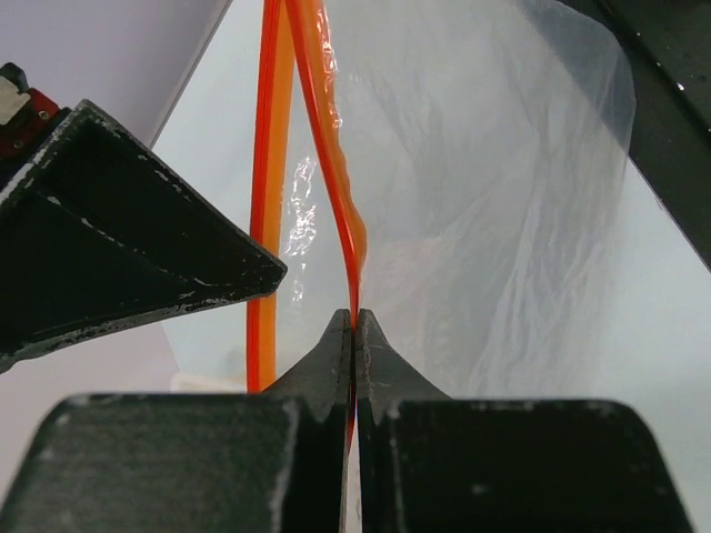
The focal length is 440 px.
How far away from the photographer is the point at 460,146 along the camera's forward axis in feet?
1.185

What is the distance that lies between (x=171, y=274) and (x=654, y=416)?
0.329 meters

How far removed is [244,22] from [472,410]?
22.77 inches

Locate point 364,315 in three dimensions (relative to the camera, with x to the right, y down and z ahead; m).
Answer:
(0.002, 0.016, 0.135)

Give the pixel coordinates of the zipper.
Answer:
(333,189)

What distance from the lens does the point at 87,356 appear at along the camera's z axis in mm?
646

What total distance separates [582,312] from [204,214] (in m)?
0.288

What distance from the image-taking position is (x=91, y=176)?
109 mm

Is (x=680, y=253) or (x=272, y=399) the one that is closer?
(x=272, y=399)

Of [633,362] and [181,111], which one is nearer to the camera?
[633,362]

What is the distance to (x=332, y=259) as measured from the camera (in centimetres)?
47.5

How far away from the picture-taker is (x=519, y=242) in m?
0.341

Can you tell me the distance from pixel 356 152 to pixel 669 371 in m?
0.315

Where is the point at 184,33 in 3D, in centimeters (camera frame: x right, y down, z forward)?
(-23.9, -31.8, 59.6)

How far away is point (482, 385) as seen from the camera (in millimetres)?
376

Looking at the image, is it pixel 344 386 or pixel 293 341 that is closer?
pixel 344 386

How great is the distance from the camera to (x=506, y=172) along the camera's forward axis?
34.0 centimetres

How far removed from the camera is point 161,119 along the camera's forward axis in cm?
71.0
